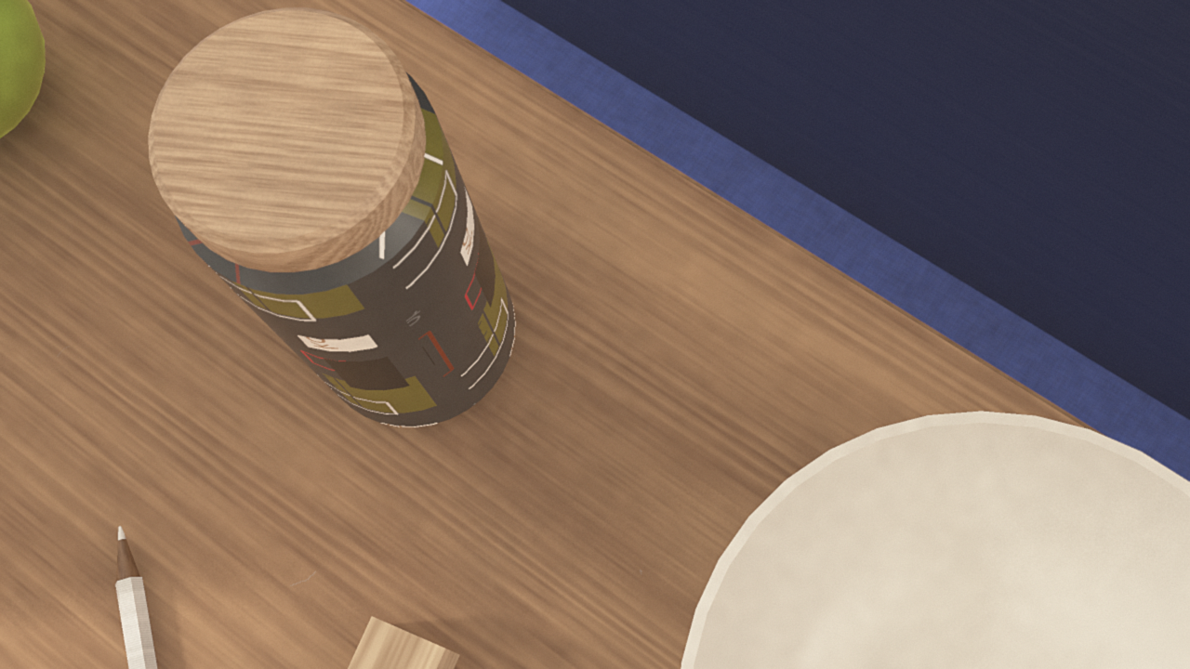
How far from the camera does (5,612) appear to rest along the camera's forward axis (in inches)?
15.56

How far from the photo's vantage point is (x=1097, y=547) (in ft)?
1.173

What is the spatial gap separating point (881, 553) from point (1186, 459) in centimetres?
72.2

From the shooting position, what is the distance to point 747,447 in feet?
1.290

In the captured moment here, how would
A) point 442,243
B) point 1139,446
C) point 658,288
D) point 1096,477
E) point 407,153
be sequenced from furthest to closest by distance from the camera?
point 1139,446
point 658,288
point 1096,477
point 442,243
point 407,153

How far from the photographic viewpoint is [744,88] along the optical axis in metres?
1.003

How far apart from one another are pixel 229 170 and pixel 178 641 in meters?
0.176

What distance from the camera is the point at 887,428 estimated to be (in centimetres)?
34.2

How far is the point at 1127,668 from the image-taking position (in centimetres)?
35.8

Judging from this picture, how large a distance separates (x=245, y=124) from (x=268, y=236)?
26mm

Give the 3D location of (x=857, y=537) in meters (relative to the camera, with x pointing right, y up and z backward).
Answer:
(0.072, -0.056, -0.365)

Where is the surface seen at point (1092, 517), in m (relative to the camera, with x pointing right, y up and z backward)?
(0.132, -0.049, -0.354)

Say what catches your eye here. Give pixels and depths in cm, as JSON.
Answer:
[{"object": "jar", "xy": [335, 211], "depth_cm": 26.7}]

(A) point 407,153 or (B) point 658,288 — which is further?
(B) point 658,288

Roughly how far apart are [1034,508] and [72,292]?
0.981ft

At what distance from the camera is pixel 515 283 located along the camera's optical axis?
1.360ft

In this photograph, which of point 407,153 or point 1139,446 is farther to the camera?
point 1139,446

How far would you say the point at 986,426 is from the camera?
0.341 m
